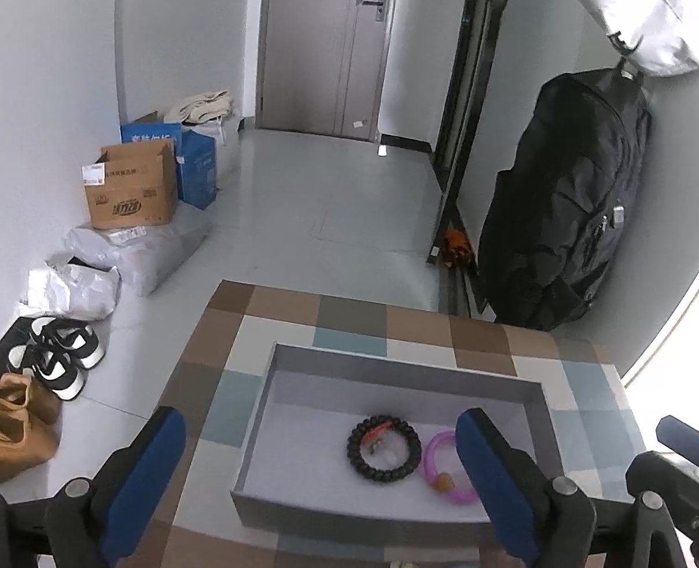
### is the spot at pixel 407,330 closer than 60 cm to the camera
Yes

### If I drew a straight line from the spot at pixel 429,319 to the spot at pixel 86,272, how long would it be?
91.5 cm

### Depth of the spot at pixel 238,410 minus depth of the spot at pixel 198,499?
5.8 cm

### am i right that the spot at pixel 429,319 is further from camera than the spot at pixel 73,195
No

### Range to the spot at pixel 86,272?
78.8 cm

### Estimate the distance between the camera and the spot at pixel 363,98.
219.8 cm

### Quick check: how far is the spot at pixel 363,98 from the spot at pixel 407,330?
228.3 cm

### What's the as-the-crow-flies distance from the spot at pixel 73,195 to the spot at pixel 238,410?
101.5 cm

